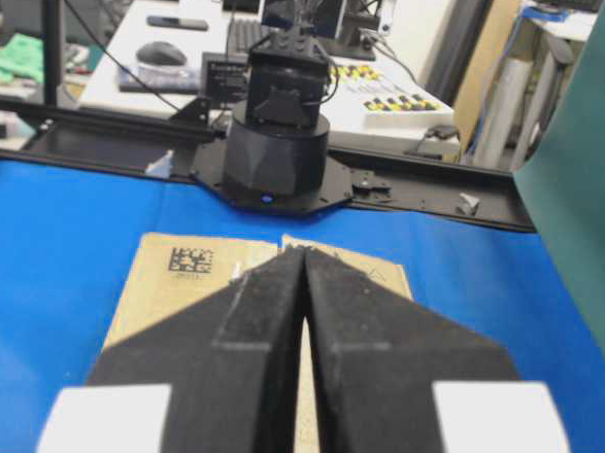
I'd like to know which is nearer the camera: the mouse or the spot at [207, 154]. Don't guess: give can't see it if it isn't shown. The spot at [207, 154]
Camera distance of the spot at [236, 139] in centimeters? 79 cm
